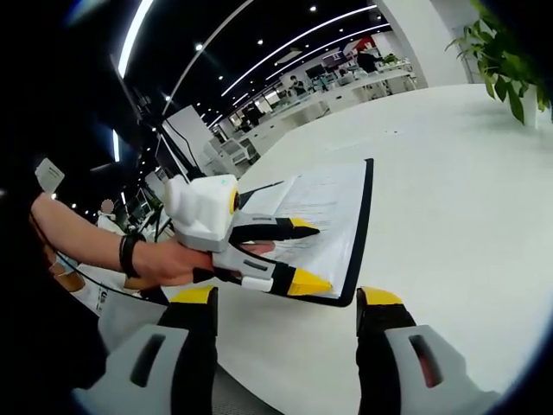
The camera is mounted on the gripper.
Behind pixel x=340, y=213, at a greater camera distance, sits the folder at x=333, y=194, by 2 in.
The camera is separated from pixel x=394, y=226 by 8 in.
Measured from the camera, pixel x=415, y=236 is 7 in away.
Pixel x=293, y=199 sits 16 in from the camera.
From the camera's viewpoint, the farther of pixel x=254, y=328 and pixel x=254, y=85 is pixel x=254, y=85.
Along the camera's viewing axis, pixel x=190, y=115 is 158 in out.
